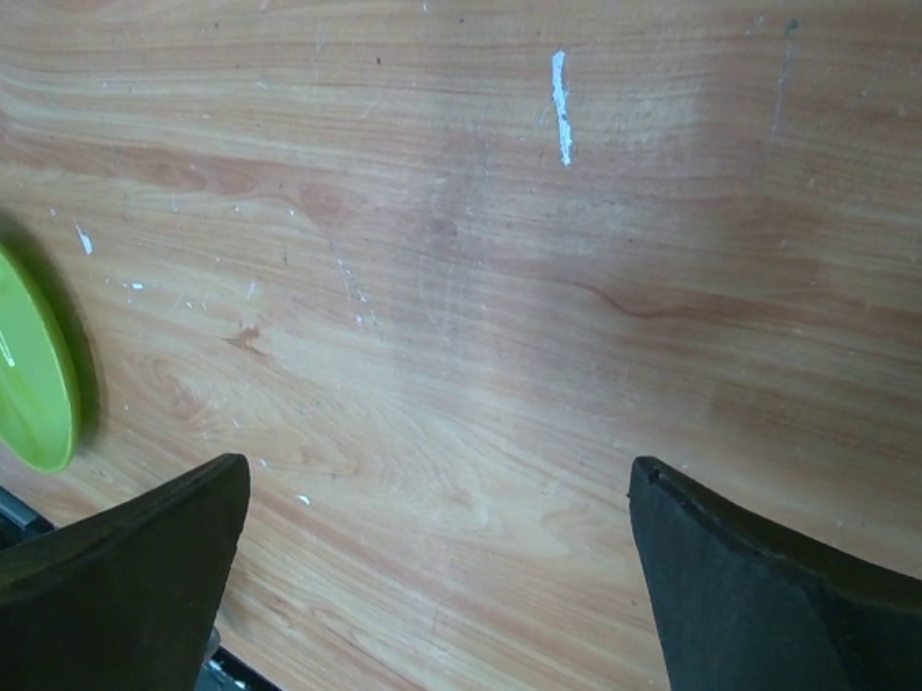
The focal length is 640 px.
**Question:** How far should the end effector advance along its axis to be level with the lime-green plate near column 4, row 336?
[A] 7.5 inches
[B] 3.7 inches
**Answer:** [A] 7.5 inches

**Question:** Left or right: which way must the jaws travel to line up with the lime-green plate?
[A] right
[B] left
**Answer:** [B] left

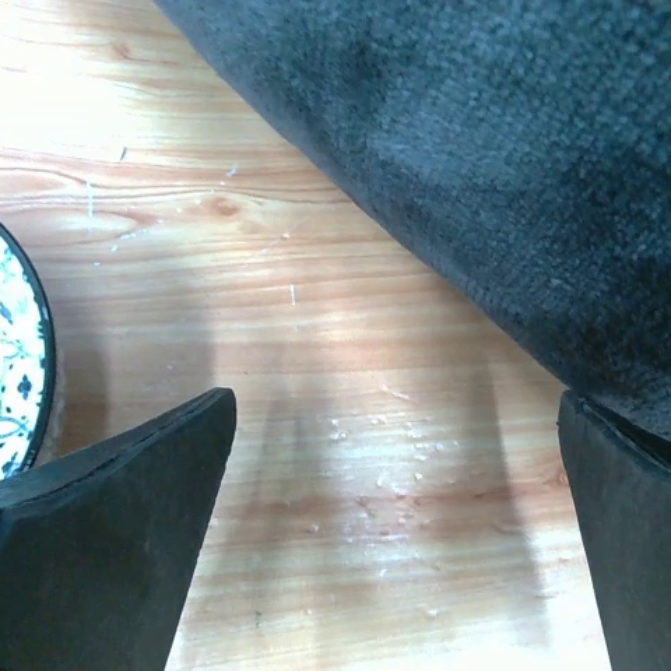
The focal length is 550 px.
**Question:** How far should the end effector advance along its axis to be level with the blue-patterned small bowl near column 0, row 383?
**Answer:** 0.3 inches.

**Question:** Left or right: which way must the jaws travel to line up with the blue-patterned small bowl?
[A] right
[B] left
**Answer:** [B] left

